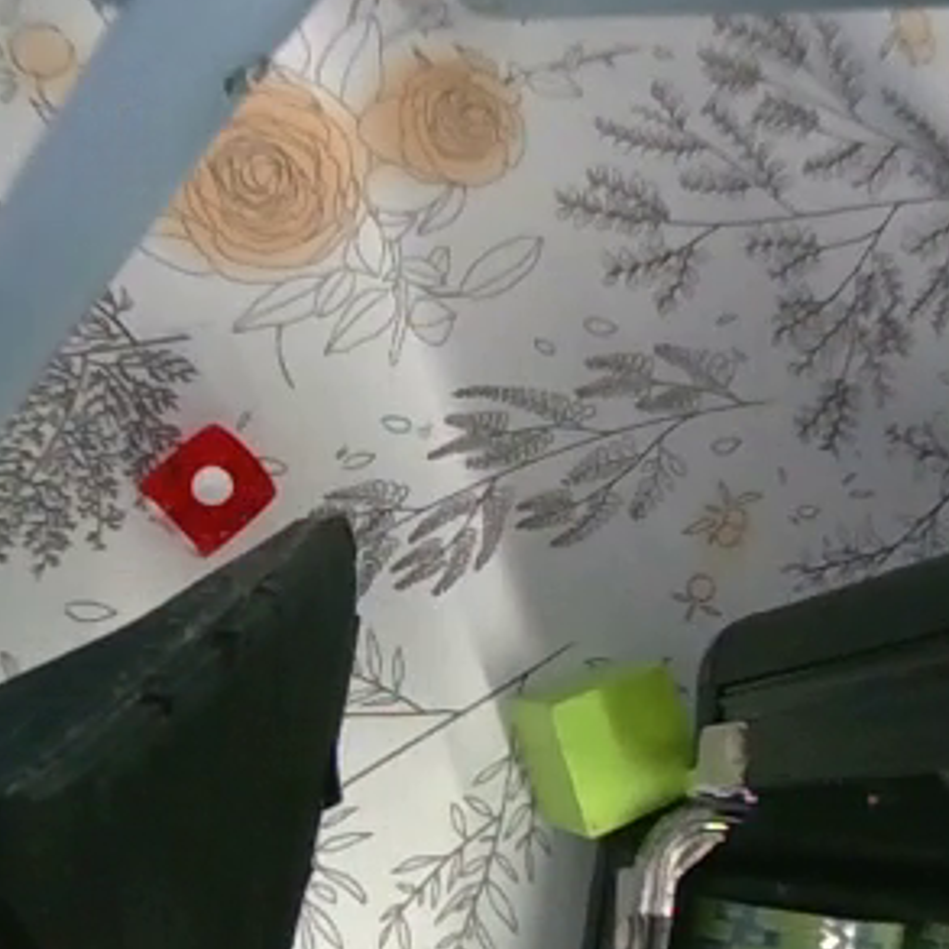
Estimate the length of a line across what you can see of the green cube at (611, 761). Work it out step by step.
Real size ≈ 2.7 cm
Endpoints: (580, 681), (634, 820)
Size in pixels = √((634 − 580)² + (820 − 681)²) = 149 px
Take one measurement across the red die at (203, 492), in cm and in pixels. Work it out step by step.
Real size ≈ 1.8 cm
Endpoints: (172, 519), (254, 451)
Size in pixels = √((254 − 172)² + (519 − 451)²) = 107 px
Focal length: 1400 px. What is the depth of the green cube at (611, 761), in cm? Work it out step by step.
Distance from the camera = focal length × real size / size in pixels = 1400 × 2.7 / 149 = 25.4 cm
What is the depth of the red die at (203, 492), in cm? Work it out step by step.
Distance from the camera = focal length × real size / size in pixels = 1400 × 1.8 / 107 = 23.6 cm
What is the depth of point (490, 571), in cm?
27.1
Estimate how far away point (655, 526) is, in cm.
28.7
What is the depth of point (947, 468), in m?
0.32
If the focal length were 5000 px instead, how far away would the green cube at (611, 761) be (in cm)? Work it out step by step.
Distance from the camera = focal length × real size / size in pixels = 5000 × 2.7 / 149 = 90.6 cm
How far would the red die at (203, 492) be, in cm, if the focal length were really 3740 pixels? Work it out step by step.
Distance from the camera = focal length × real size / size in pixels = 3740 × 1.8 / 107 = 62.9 cm
